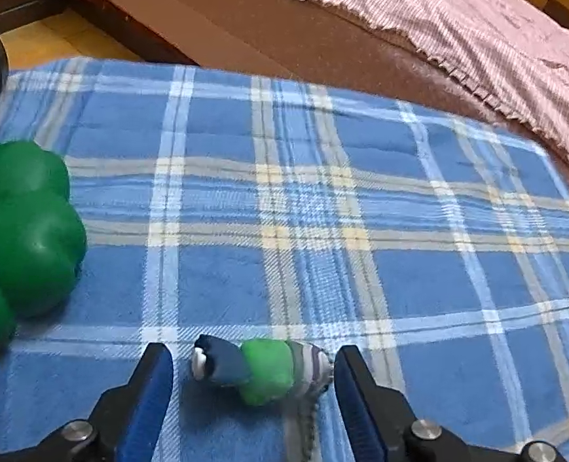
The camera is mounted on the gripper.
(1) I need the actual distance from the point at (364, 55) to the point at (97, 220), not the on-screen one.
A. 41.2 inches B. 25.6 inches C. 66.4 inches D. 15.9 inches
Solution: B.
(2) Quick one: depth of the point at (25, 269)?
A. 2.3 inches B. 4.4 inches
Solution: B.
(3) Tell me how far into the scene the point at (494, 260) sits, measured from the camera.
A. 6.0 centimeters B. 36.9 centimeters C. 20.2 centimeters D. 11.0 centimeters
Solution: C.
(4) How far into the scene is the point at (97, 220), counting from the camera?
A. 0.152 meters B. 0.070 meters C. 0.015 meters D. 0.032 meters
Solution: A.
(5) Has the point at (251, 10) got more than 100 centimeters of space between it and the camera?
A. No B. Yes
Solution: A.
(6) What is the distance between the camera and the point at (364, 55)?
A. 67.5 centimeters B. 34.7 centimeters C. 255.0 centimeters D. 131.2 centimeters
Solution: A.
